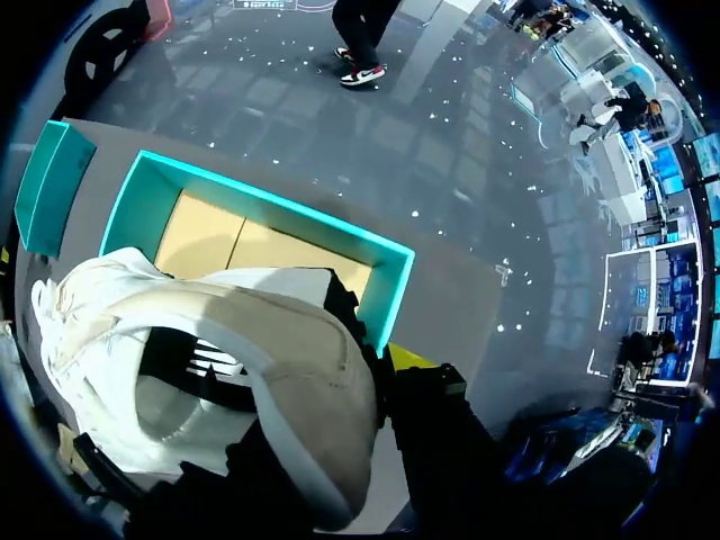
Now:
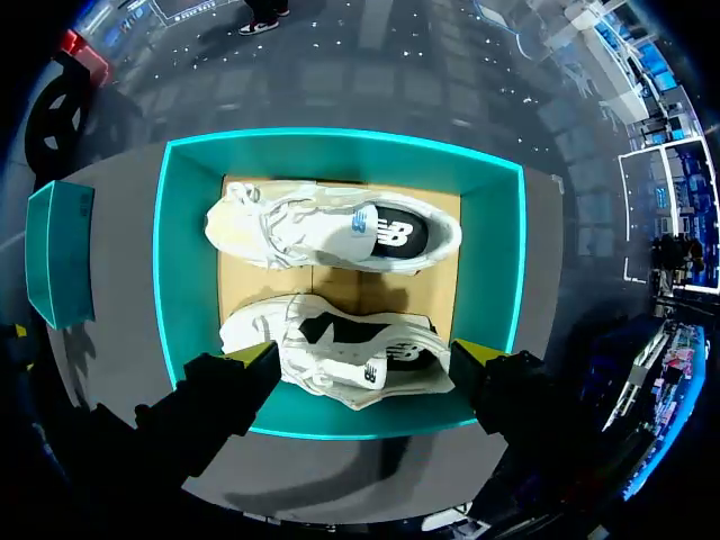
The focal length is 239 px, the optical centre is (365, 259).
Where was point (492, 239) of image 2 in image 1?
[374, 313]
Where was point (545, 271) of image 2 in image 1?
[458, 359]
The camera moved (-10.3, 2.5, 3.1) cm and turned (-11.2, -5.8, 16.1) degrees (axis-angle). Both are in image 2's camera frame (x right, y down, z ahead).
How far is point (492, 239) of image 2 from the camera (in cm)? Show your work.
Same point in image 1: (374, 313)
Lens distortion: too large to triangulate
Depth by eye: about 25.8 cm
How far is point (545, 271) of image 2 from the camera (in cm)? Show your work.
Same point in image 1: (458, 359)
Lens distortion: too large to triangulate
Depth by eye: about 37.5 cm
